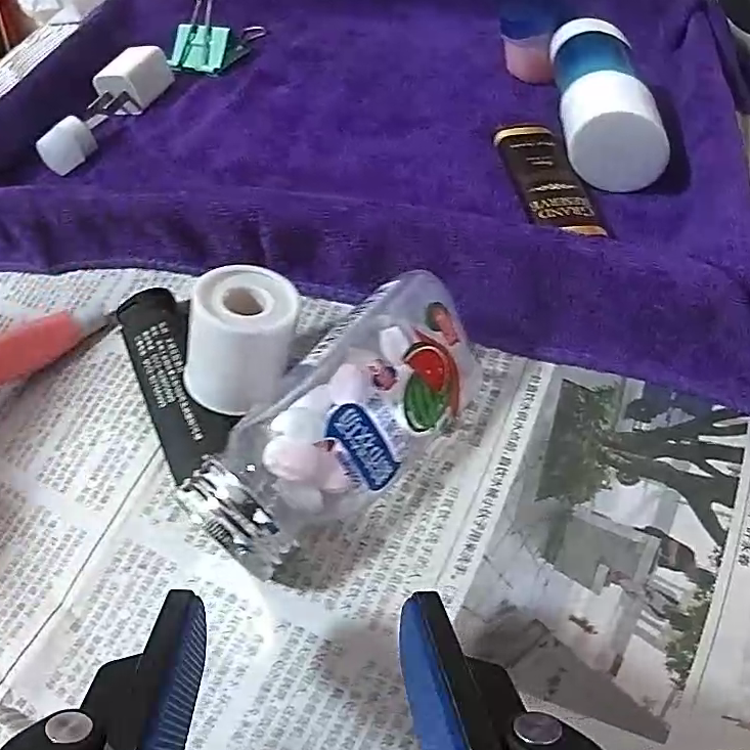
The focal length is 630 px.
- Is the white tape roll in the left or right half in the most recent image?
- left
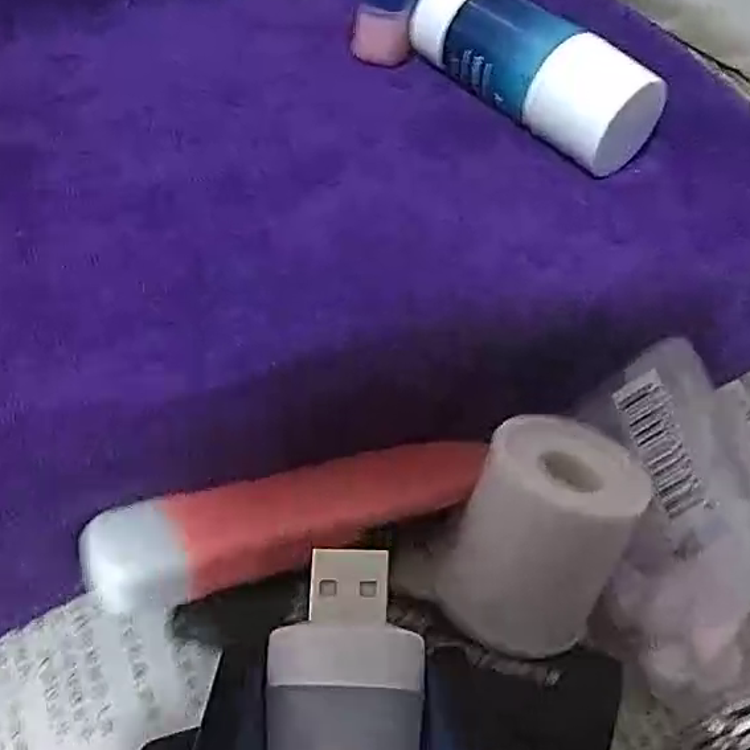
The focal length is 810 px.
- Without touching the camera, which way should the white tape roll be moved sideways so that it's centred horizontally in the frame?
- left
